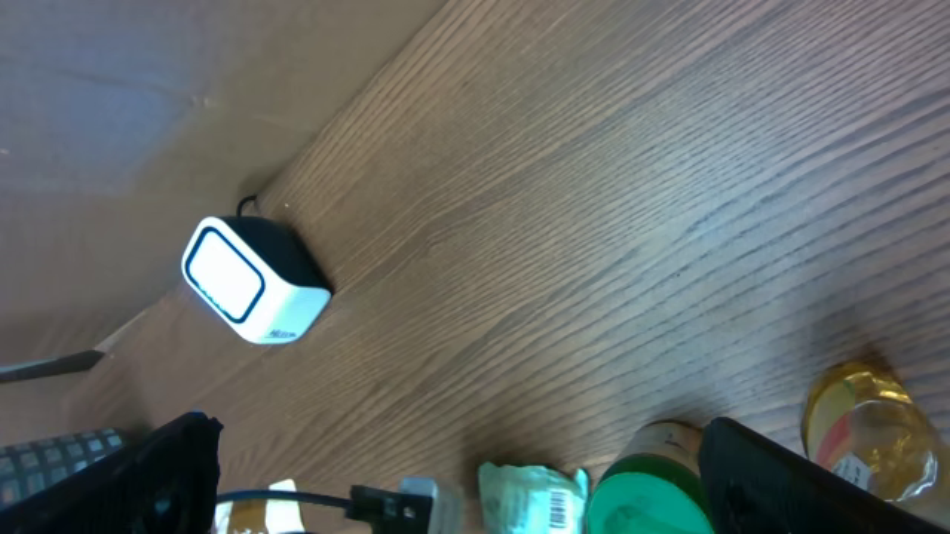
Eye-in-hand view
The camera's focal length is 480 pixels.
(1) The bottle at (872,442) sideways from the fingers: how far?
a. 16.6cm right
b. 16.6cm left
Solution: a.
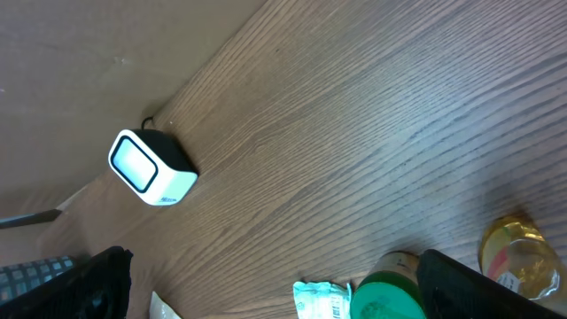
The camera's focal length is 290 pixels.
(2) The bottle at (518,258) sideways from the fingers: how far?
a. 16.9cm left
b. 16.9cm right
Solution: b.
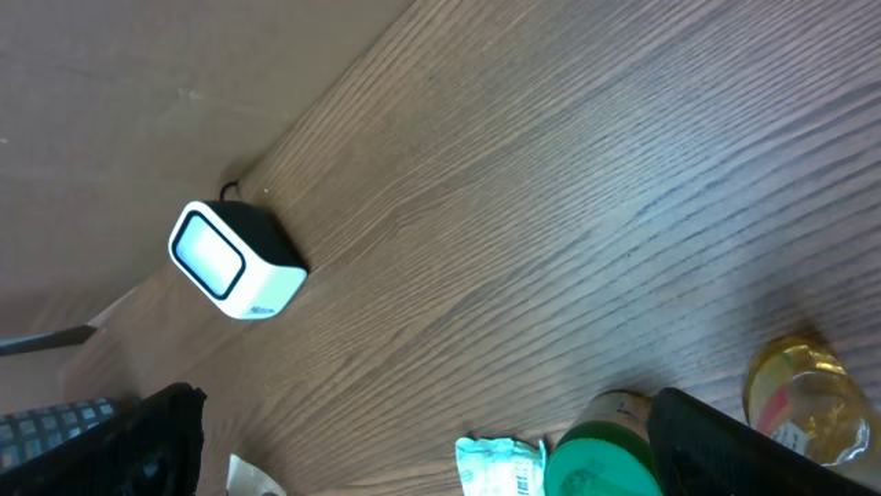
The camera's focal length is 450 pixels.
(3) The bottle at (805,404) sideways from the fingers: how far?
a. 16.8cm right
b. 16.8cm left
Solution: a.
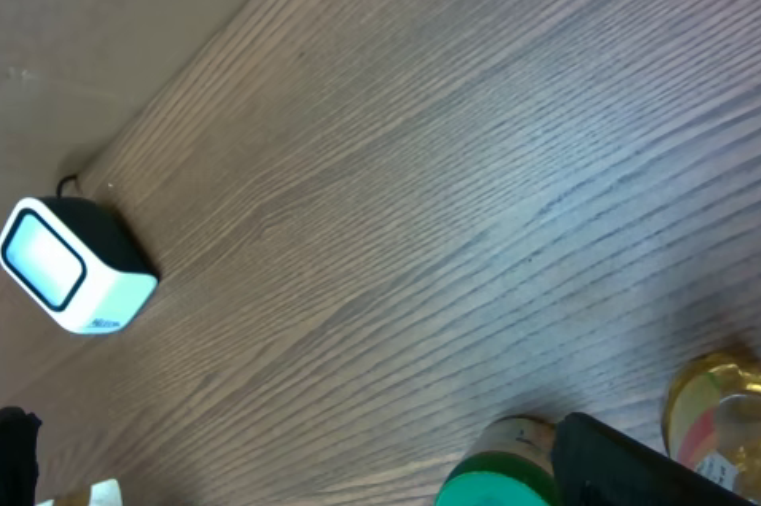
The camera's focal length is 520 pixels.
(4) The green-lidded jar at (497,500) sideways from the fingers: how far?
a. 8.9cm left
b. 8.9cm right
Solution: b.
